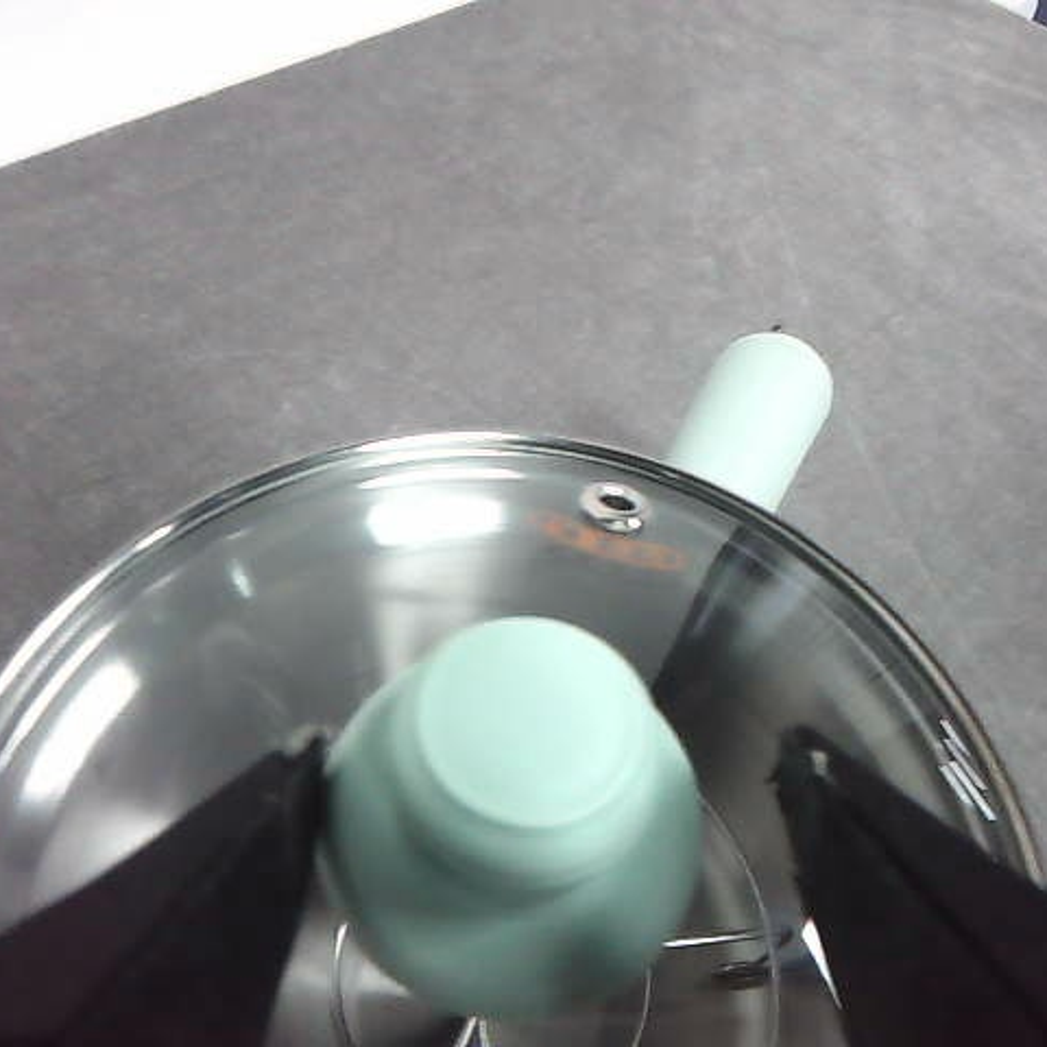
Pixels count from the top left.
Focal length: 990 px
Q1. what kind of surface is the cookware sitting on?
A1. a mottled grey tabletop

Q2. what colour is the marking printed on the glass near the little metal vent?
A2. orange-red

Q3. Let me know the depth of the knob at (511,812). (in cm)
A3. 10.6 cm

Q4. Test: the knob at (511,812) width greater than 3.4 cm? Reply YES or NO.
A4. YES

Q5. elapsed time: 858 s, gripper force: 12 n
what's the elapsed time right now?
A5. 858 s

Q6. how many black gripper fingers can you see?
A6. there are two black gripper fingers.

